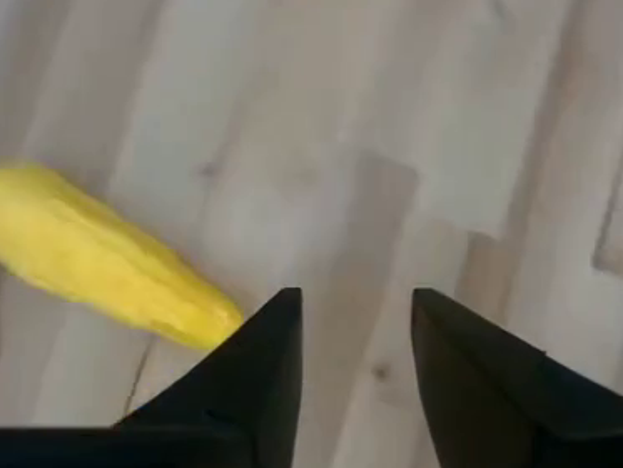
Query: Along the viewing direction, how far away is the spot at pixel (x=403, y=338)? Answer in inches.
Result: 9.7 inches.
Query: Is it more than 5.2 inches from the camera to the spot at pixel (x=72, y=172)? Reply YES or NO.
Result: YES.
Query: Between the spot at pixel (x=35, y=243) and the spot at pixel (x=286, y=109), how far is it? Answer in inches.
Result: 4.7 inches.
